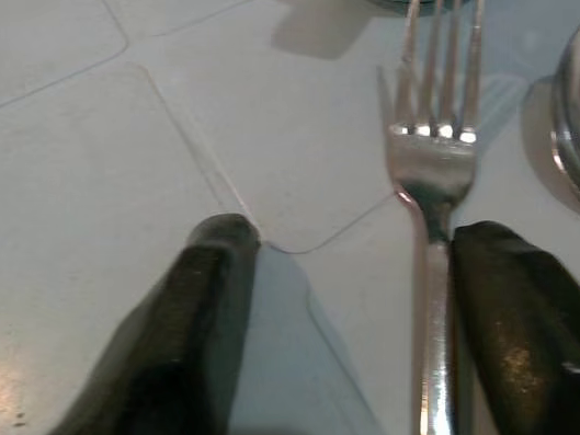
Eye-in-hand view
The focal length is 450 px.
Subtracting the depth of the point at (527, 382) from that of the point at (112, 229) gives 4.7 centimetres.
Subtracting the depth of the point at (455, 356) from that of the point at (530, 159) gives 2.9 centimetres.
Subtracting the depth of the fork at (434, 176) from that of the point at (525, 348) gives -4.7 centimetres.
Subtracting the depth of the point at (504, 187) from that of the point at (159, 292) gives -3.4 centimetres.
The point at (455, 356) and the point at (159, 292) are 5.7 centimetres apart.
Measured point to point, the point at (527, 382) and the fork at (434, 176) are 5.9 centimetres apart.
